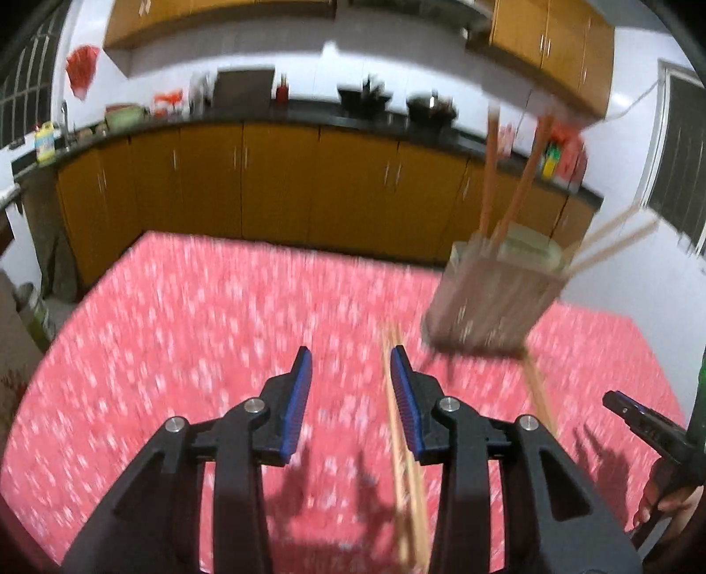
The surface at column 548, row 236 and the surface at column 412, row 148 sit about 3.7 feet from each other.
Going straight from the surface at column 255, row 278 to the surface at column 374, row 217 covers 3.8 feet.
Of the surface at column 412, row 148 and the surface at column 470, row 213, the shallower in depth is the surface at column 412, row 148.
Depth-wise, the surface at column 548, row 236 exceeds the surface at column 192, row 181 by 0.8 feet.
The z-distance from the camera to the surface at column 374, row 217 is 4.6 feet.
The estimated depth of the surface at column 255, row 278 from the camera is 1.1 feet.
The distance between the lens and the surface at column 535, row 402 is 0.8 feet.
